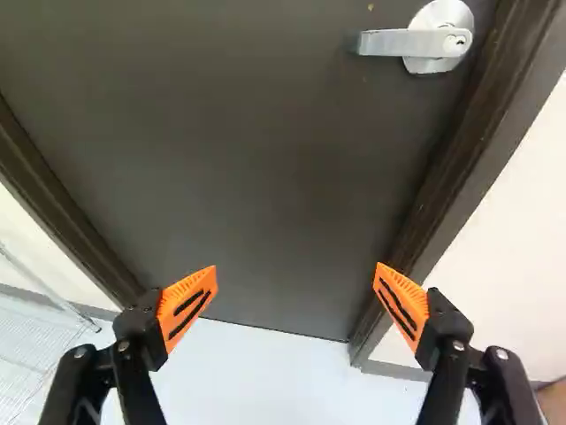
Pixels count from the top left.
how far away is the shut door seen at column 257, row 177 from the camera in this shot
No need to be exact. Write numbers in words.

Four hundred forty-eight millimetres.

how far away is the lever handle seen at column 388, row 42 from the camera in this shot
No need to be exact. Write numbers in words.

Two hundred thirty-three millimetres.

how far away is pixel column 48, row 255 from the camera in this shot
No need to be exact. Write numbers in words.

Seven hundred seven millimetres.

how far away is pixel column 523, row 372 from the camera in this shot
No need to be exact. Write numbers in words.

Eighty-nine millimetres.

